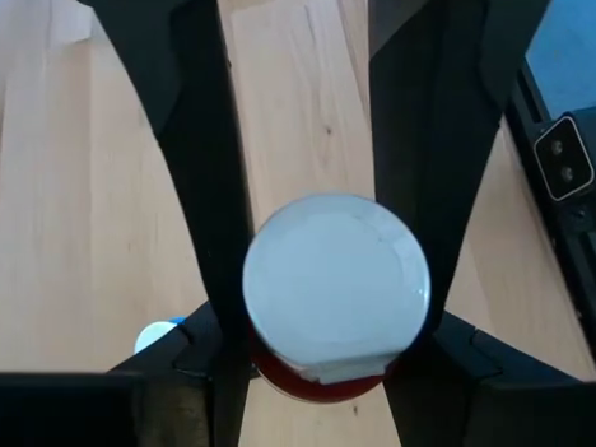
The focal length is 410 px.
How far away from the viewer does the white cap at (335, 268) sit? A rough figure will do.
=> Around 6 cm.
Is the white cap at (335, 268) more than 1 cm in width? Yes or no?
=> Yes
